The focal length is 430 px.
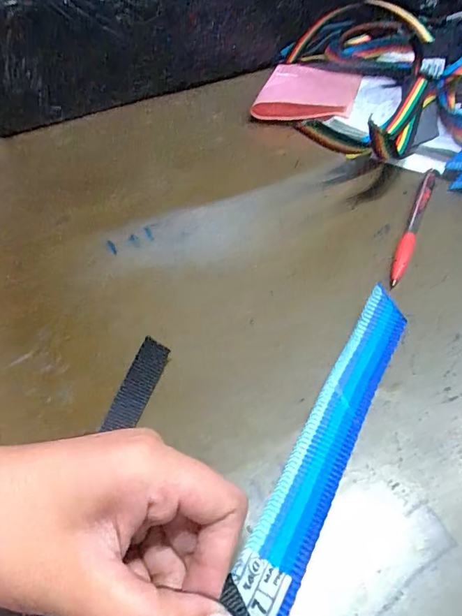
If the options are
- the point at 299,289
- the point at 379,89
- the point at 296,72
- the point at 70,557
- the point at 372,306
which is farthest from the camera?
the point at 296,72

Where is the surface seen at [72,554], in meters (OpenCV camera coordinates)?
(-0.051, 0.079, 0.140)

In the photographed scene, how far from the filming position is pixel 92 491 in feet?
0.48

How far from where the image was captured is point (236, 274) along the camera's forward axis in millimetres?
305

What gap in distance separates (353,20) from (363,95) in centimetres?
11.0

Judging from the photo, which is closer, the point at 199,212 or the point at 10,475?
the point at 10,475

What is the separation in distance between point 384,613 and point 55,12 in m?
0.50

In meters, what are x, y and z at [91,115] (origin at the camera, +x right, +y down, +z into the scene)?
(-0.151, -0.208, 0.470)

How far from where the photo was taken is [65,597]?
5.33 inches

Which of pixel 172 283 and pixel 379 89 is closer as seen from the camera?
pixel 172 283

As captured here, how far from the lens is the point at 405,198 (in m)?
0.34

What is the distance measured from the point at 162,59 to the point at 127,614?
1.610ft

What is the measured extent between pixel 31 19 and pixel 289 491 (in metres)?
0.46

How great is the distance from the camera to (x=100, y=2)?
16.18 inches

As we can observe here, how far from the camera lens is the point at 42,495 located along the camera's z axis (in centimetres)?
14.8

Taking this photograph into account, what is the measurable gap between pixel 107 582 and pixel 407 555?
124 mm

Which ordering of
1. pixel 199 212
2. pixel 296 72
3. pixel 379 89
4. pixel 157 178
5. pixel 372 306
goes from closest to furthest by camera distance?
1. pixel 372 306
2. pixel 199 212
3. pixel 379 89
4. pixel 296 72
5. pixel 157 178

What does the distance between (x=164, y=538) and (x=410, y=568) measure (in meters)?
0.10

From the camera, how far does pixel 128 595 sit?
13.8cm

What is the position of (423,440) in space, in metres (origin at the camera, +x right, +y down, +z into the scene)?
(0.096, 0.065, 0.215)

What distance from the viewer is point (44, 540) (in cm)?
14.0

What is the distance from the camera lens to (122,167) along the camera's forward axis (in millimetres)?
554

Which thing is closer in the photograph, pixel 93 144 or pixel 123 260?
pixel 123 260
